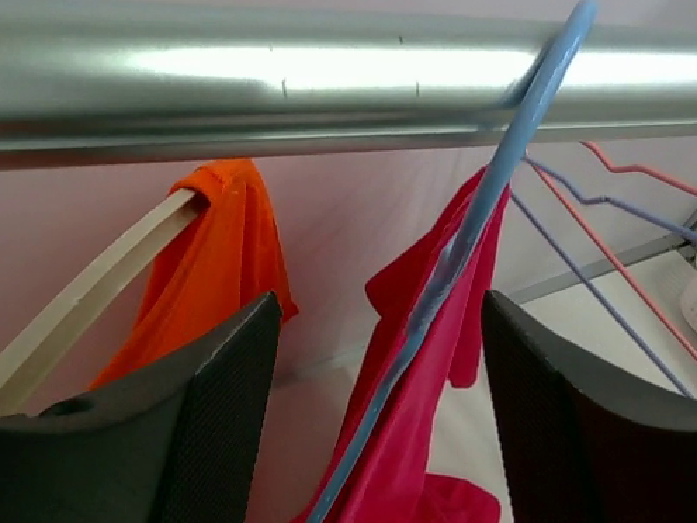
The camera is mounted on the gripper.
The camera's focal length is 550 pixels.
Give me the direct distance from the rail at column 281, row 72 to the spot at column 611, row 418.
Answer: As the crow flies, the rail at column 281, row 72 to the spot at column 611, row 418 is 2.3 inches.
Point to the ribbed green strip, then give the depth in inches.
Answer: I don't see any ribbed green strip in this image.
